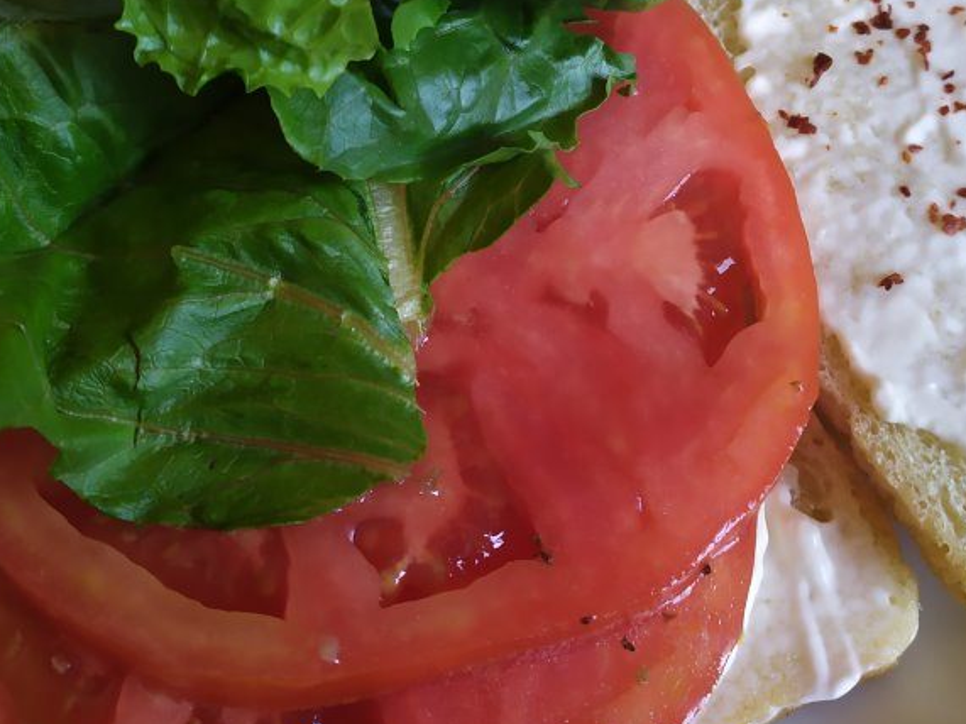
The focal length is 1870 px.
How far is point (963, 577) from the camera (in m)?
0.230
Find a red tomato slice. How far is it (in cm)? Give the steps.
Position in the image: (523, 423)
Endpoints: (156, 680), (794, 222)
Apparent span = √((794 − 156)² + (680 − 222)²) = 785 px
Physical span ≈ 8.8 cm
Distance = focal length × physical span / apparent span = 1870 × 8.8 / 785 = 21.0 cm
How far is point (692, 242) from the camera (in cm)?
22.6
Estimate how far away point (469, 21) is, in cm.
21.9
